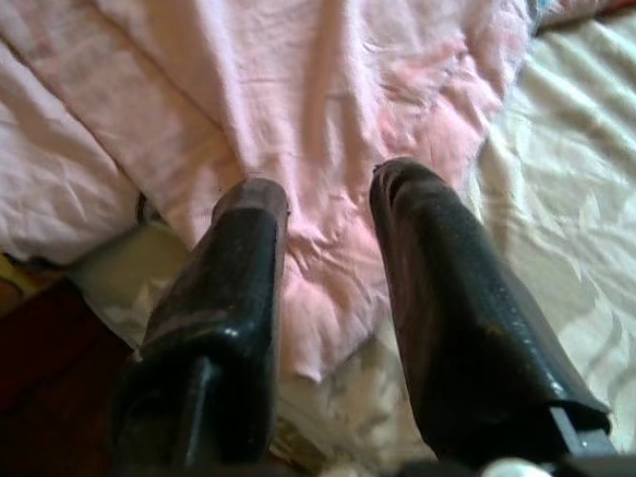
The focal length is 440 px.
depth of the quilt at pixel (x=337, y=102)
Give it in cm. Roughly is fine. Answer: 25cm.
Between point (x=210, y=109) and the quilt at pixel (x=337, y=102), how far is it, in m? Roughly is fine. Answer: 0.07m.
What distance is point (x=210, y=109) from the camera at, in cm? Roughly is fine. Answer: 24cm.
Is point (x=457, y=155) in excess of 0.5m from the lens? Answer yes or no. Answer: No.
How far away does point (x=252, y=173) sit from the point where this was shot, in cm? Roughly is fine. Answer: 23cm.
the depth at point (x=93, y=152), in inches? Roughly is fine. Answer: 10in.
